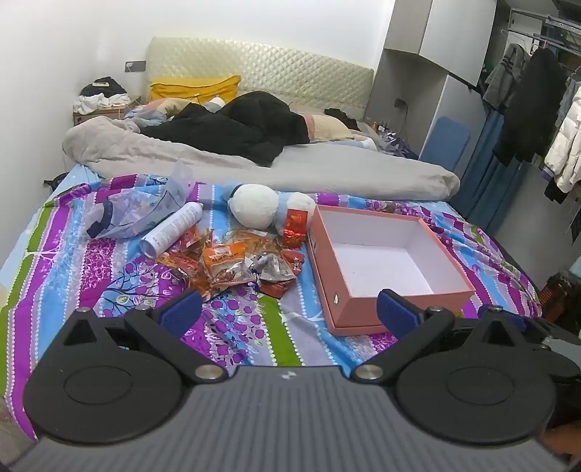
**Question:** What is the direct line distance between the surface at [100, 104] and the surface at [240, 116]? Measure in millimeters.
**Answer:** Roughly 1135 millimeters.

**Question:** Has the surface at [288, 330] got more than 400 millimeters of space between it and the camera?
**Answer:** yes

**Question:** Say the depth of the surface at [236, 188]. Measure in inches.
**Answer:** Approximately 28.8 inches.

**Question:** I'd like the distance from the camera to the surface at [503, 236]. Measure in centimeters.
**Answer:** It's roughly 207.8 centimeters from the lens.

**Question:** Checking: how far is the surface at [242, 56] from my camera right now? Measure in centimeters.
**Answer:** 171.2 centimeters or so.

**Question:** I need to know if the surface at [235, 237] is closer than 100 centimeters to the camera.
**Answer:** yes

